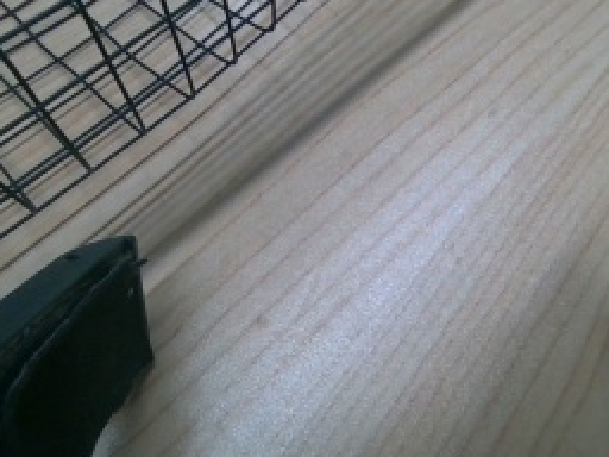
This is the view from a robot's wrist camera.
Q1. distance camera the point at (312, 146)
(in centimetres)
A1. 11.7 centimetres

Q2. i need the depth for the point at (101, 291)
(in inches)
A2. 2.9 inches

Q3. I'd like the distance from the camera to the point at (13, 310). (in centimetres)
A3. 6.4 centimetres

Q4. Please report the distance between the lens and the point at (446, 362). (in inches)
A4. 3.7 inches

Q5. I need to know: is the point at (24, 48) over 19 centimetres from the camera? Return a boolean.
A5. false

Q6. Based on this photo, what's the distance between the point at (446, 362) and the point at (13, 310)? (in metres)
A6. 0.070 metres

